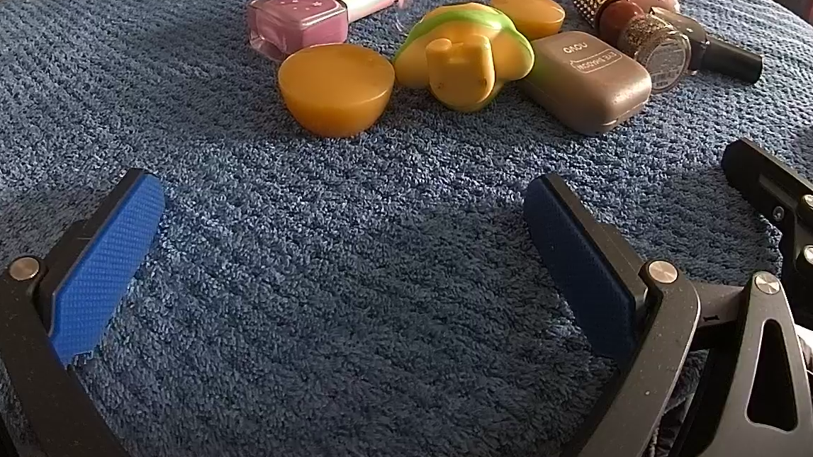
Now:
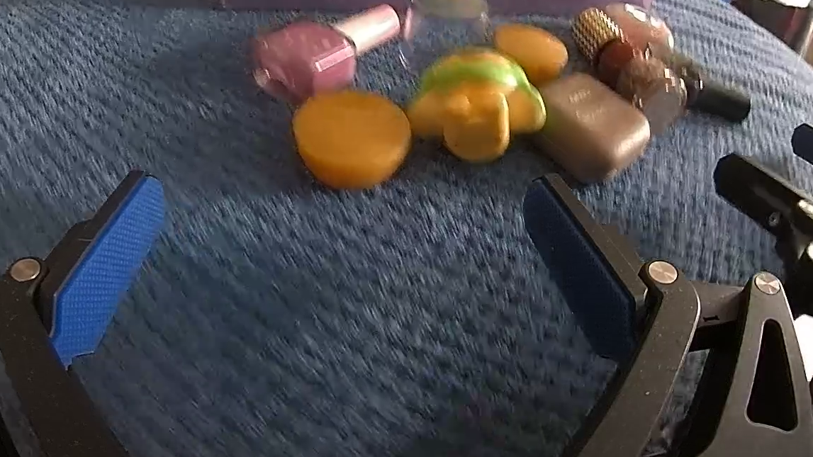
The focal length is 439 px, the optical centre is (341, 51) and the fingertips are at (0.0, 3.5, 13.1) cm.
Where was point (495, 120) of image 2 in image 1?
[479, 62]
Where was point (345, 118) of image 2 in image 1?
[330, 65]
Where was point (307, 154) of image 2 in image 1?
[291, 98]
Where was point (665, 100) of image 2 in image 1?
[669, 56]
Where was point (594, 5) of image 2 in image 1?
out of view
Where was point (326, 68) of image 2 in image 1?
[315, 25]
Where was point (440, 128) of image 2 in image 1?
[426, 76]
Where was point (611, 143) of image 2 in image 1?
[608, 92]
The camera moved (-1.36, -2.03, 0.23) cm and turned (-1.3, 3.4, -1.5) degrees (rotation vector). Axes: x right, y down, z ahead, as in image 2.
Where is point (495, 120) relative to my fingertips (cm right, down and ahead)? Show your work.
Match in image 1: (479, 62)
Lens distortion: small
With the camera's turn undone = (479, 62) rotated by (1.3, -3.4, 1.5) degrees = (451, 55)
Parallax in y = 55 − 120 = -65 px
Pixels from centre = 55 − 51 = 4 px
Depth = (focal length × move down − pixels from centre × move ahead) ÷ parallax = (439 × (-2.03) − 4 × 0.23) ÷ (-65) = (-891.17 − 0.92) ÷ (-65) = -892.09 ÷ (-65) = 13.7 cm
Right of the camera ≈ 5.1 cm
Down from the camera ≈ 2.3 cm
From the fingertips = (right, down, depth) − fingertips = (5.1, 2.3, 13.7) − (0.0, 3.5, 13.1) = (5.1, -1.2, 0.6) cm
Is that point where the fingertips would close? no
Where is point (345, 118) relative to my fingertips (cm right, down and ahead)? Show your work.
Match in image 1: (330, 65)
Lens distortion: small
With the camera's turn undone = (330, 65) rotated by (1.3, -3.4, 1.5) degrees = (304, 54)
Parallax in y = 54 − 118 = -64 px
Pixels from centre = 54 − 51 = 3 px
Depth = (focal length × move down − pixels from centre × move ahead) ÷ parallax = (439 × (-2.03) − 3 × 0.23) ÷ (-64) = (-891.17 − 0.69) ÷ (-64) = -891.86 ÷ (-64) = 13.9 cm
Right of the camera = (x − centre x) × depth ÷ focal length = (345 − 341) × 13.9 ÷ 439 = 0.1 cm
Down from the camera = (y − centre y) × depth ÷ focal length = (118 − 51) × 13.9 ÷ 439 = 2.1 cm
From the fingertips = (right, down, depth) − fingertips = (0.1, 2.1, 13.9) − (0.0, 3.5, 13.1) = (0.1, -1.4, 0.8) cm
Is that point where the fingertips would close? maybe
